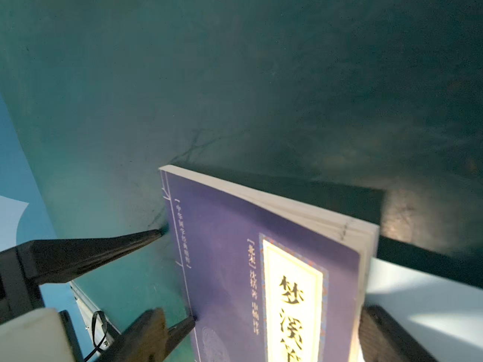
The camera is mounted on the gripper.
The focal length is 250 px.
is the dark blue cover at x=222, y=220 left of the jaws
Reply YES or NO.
YES
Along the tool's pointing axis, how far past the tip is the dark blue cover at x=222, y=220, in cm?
about 4.8 cm
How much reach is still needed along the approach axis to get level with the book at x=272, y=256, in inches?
about 1.0 in
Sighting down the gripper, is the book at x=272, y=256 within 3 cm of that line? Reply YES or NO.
YES
